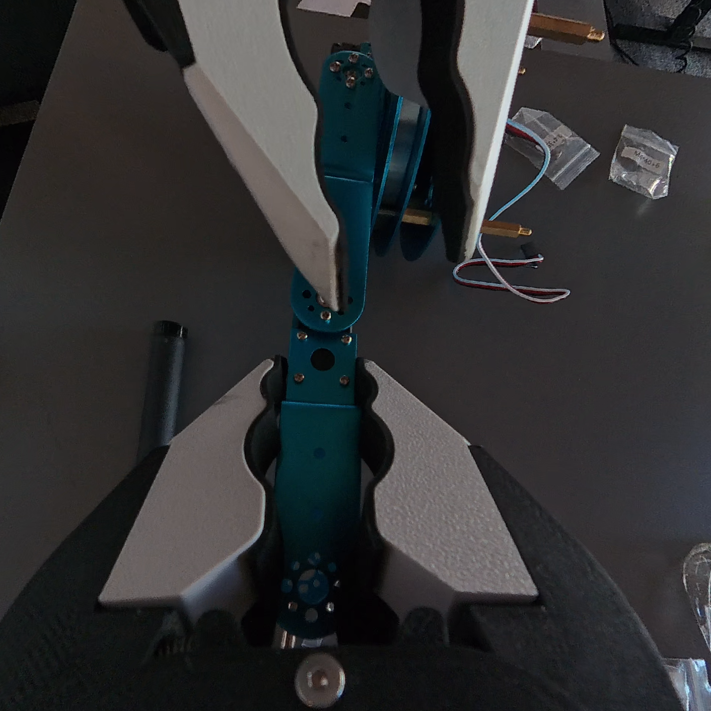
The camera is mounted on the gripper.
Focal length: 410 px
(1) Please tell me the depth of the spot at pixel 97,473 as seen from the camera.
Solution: around 7.2 inches
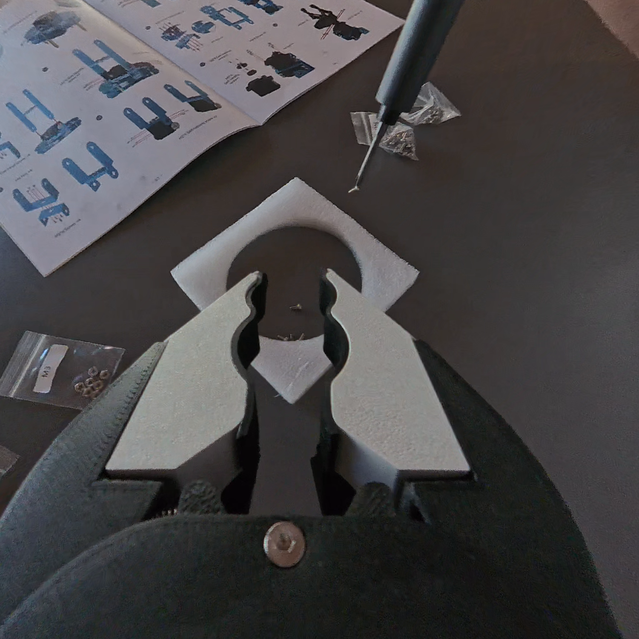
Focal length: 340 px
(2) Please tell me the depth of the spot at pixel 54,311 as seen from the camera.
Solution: around 8.4 inches
